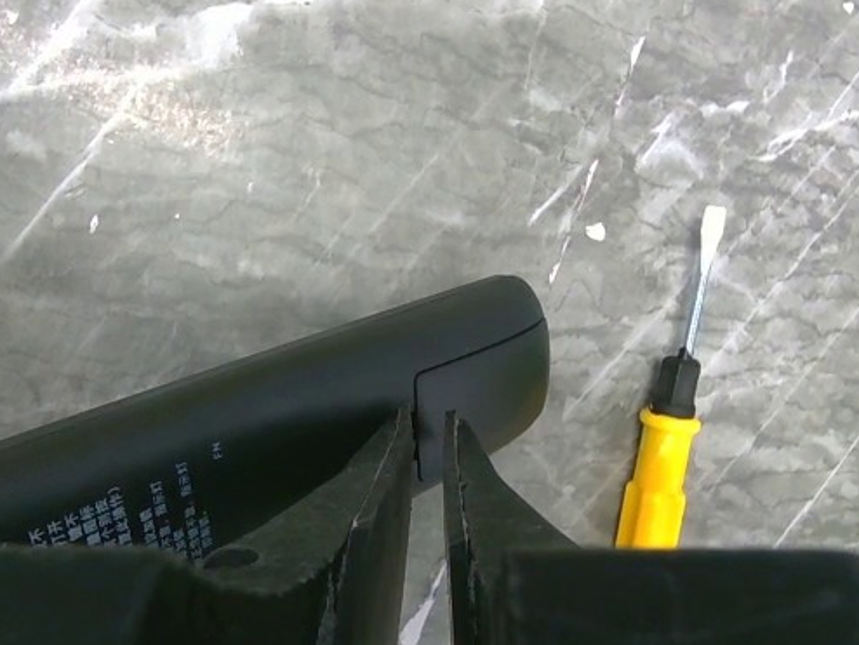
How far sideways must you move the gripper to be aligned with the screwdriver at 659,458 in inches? 2.8 inches right
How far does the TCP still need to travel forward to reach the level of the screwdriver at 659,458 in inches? ~1.3 inches
